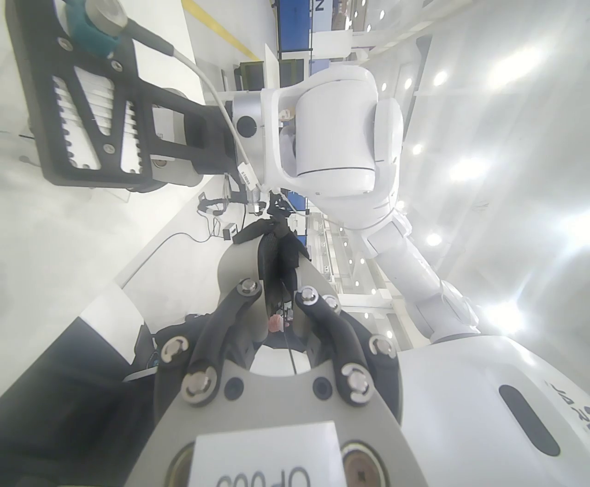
The camera is separated from the point at 480,157 by 12.0 feet.
The point at 126,313 lies at roughly 2.1 feet from the camera.
Seen from the camera, the point at 178,198 lies at a depth of 1.3 feet.
The point at 75,425 and the point at 261,78 differ in depth, and the closer of them is the point at 75,425.
From the viewpoint of this photo, the point at 464,105 is 12.6 feet away.
Taking depth into account, the point at 480,157 and the point at 126,313 are 17.4 feet apart.
The Euclidean distance from the point at 464,105 to the point at 512,71 measures 2.2 feet.
The point at 512,71 is at a depth of 10.5 feet.
